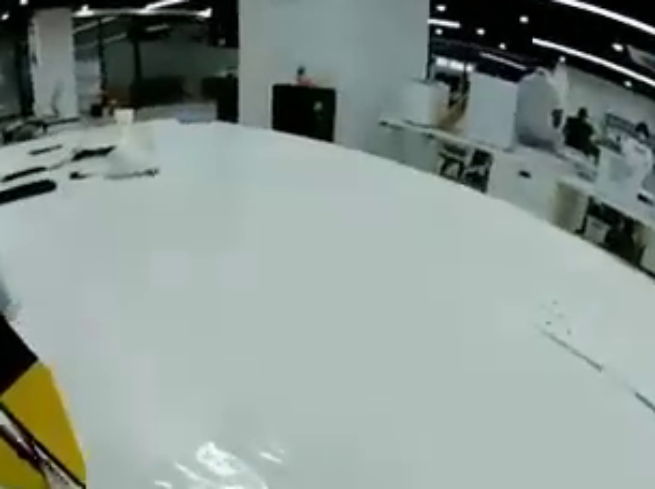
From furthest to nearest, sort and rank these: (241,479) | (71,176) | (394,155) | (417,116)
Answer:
(394,155), (417,116), (71,176), (241,479)

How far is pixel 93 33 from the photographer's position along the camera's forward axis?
5014 millimetres

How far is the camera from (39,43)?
464.8cm

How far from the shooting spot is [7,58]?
14.684 feet

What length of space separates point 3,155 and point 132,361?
1154mm

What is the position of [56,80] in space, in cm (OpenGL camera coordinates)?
(-324.6, 237.0, -491.6)

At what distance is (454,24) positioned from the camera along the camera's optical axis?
17.602 feet

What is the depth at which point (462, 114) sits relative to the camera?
2597 mm

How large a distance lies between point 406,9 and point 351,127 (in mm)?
1051

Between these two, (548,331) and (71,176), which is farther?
(71,176)

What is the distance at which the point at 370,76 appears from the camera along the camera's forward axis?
9.078 feet

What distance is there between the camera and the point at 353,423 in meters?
0.33

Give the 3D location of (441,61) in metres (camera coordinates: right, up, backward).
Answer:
(1.498, 2.261, -5.136)

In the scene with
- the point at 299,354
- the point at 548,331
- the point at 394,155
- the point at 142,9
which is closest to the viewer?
the point at 299,354

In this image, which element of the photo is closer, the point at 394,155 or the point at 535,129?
the point at 394,155

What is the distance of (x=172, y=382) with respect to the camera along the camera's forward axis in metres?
0.33

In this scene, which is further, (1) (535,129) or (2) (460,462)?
(1) (535,129)

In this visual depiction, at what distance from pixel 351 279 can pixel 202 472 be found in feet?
1.09

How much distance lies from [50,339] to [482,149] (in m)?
2.38

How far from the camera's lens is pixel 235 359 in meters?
0.37

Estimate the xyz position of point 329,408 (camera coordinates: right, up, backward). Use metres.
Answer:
(0.005, -0.125, -0.335)

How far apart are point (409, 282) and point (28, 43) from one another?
20.081 feet

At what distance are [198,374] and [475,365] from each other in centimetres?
27.2
